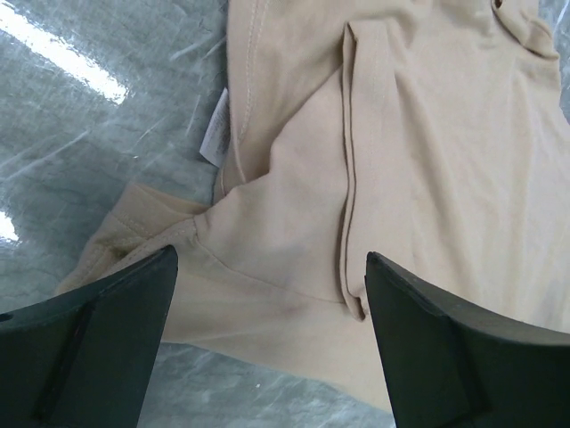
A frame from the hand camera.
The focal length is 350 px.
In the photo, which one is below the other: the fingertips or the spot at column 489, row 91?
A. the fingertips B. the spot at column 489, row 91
A.

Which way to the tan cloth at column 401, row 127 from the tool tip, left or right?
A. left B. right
B.

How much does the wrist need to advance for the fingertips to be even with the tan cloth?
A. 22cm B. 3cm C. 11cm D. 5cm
C.

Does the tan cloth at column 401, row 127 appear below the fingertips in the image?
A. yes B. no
B.

